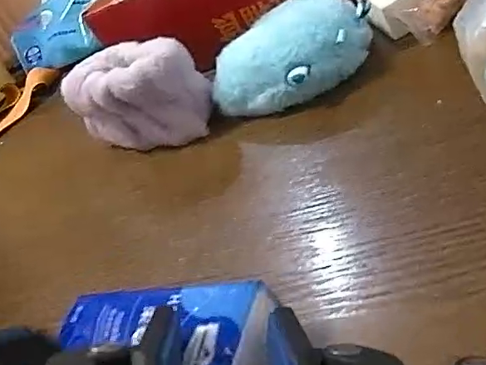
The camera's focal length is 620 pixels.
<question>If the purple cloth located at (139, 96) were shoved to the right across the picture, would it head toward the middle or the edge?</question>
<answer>the middle</answer>
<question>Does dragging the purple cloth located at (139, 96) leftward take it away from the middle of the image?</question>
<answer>yes</answer>
